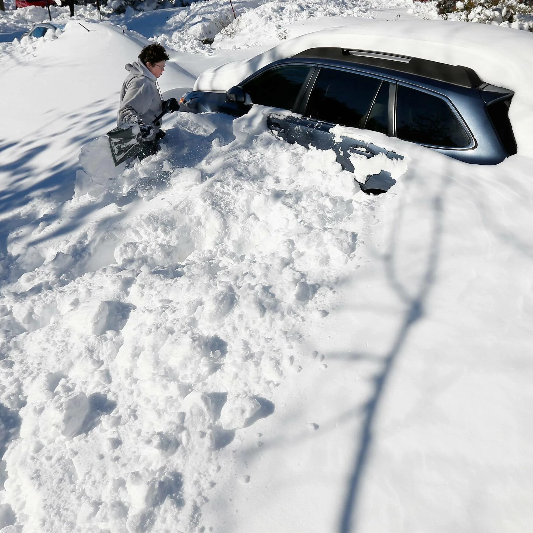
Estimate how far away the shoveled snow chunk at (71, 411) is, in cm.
226.2
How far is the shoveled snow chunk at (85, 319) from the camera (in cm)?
277.7
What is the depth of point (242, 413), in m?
2.137
